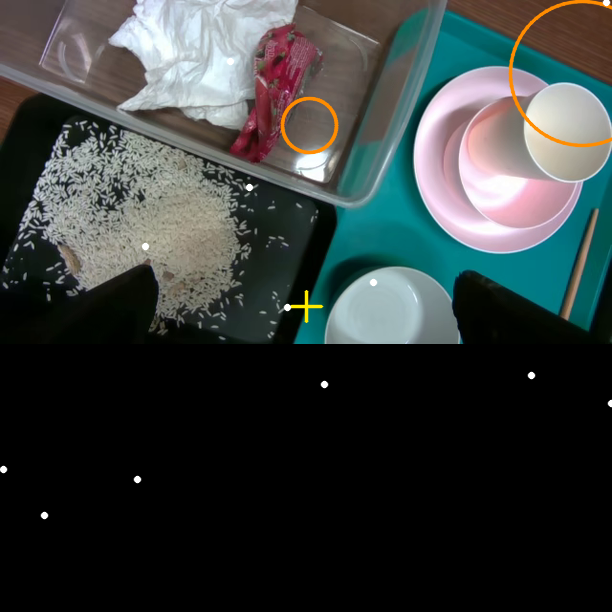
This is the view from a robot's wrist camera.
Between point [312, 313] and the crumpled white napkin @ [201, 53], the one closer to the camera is the crumpled white napkin @ [201, 53].
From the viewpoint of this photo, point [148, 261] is 0.283 m away.
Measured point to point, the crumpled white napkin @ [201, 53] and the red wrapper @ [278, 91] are 0.077 m apart.
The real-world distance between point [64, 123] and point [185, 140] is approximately 0.145 m.
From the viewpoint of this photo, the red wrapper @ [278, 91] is 0.248 m away.
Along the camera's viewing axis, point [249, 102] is 0.287 m out.
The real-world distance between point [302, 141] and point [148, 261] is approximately 0.181 m.
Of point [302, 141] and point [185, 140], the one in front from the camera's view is point [185, 140].
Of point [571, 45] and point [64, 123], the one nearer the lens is point [64, 123].
